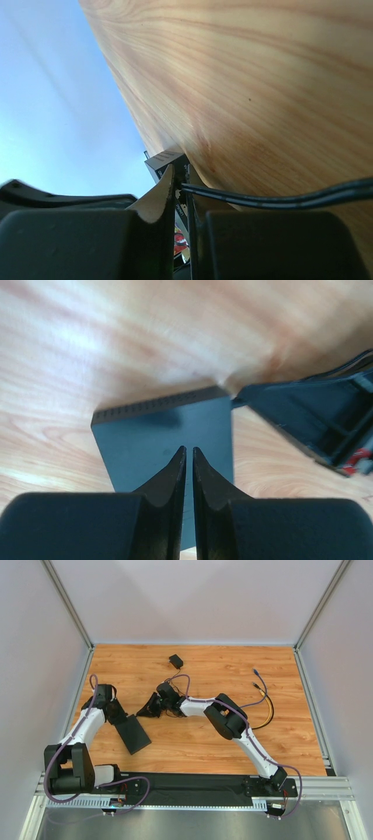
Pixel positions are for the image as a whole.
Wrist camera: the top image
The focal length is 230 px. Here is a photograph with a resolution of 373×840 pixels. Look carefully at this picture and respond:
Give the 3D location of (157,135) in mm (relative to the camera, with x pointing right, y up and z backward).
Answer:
(-29, 3, -250)

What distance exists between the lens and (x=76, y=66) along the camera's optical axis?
15.65 inches

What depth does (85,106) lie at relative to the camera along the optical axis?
0.444 meters

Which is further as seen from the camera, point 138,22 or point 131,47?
point 131,47

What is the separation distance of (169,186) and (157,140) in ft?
0.553

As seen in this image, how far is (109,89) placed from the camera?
0.448 m

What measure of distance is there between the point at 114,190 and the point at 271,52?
612 mm

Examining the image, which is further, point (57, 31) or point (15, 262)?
point (57, 31)

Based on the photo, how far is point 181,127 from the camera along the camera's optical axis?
0.139m

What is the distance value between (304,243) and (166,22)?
0.081 m

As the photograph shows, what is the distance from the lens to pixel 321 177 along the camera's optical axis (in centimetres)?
4.9

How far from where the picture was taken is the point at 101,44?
31.9 centimetres

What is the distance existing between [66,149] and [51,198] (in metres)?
0.305

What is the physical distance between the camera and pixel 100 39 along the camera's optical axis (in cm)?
29.9

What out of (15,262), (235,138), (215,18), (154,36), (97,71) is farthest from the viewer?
(97,71)

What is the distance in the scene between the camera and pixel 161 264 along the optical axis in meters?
0.063

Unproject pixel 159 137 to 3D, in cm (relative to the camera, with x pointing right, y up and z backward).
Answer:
(-2.7, 0.2, -24.5)
